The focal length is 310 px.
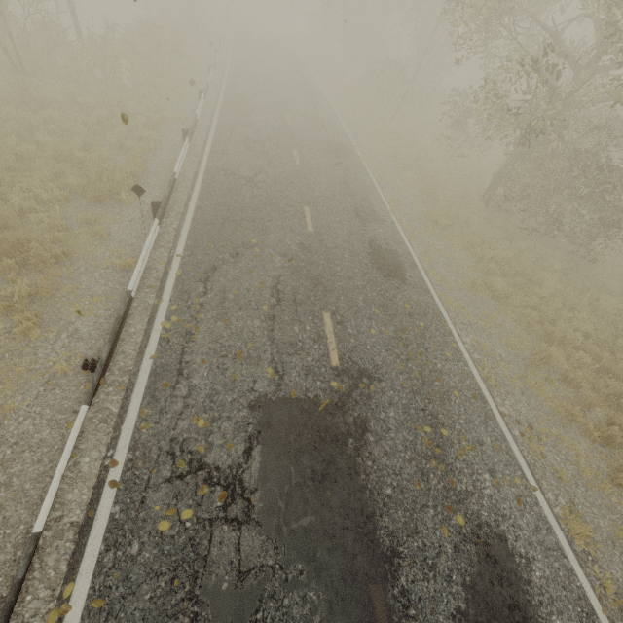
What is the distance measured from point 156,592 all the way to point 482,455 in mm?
5693

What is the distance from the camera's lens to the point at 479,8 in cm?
1134

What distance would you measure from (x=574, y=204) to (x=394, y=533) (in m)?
14.1

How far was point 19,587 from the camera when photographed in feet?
11.9

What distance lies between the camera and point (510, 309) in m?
9.91

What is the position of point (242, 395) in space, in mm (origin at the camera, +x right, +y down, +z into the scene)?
(-1246, 1529, 5656)

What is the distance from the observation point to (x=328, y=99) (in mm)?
22562

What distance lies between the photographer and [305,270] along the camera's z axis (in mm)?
8477

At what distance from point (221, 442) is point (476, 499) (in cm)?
448

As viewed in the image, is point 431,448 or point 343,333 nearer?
point 431,448

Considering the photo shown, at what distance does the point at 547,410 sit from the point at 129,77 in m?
21.8

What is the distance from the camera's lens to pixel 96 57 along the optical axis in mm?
15797

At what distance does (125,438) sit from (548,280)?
13288mm

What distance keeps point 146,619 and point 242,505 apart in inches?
58.7

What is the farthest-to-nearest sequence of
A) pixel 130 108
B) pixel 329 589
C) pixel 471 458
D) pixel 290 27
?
pixel 290 27
pixel 130 108
pixel 471 458
pixel 329 589

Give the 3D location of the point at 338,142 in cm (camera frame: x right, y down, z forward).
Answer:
(142, -894, 1648)

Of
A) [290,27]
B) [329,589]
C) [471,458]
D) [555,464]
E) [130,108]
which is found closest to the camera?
[329,589]

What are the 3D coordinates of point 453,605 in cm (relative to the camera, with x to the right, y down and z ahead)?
(195, 406, 429)

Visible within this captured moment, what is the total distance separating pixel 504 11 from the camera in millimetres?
10844

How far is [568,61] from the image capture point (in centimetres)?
1185

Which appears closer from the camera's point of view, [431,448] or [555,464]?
[431,448]

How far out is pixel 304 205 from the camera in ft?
35.6

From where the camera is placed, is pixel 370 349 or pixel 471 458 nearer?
pixel 471 458
